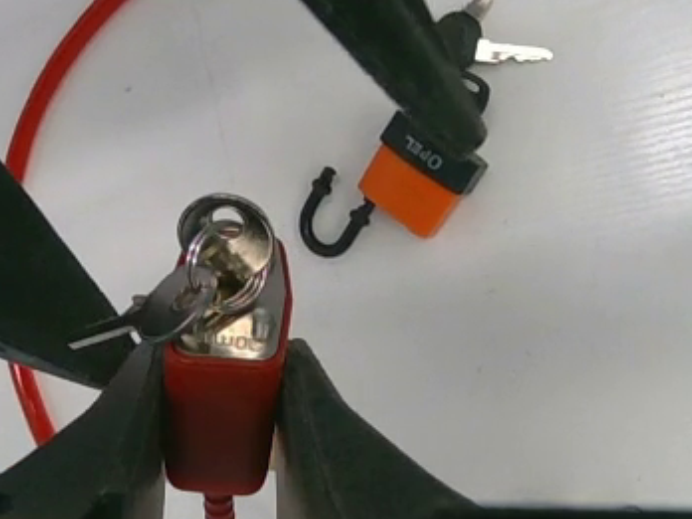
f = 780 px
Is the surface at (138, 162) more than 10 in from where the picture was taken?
yes

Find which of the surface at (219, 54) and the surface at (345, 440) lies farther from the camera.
The surface at (219, 54) is more distant.

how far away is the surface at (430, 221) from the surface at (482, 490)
Straight line: 5 in.

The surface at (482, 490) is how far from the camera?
Close to 14 in.

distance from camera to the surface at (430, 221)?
Roughly 14 in from the viewpoint.

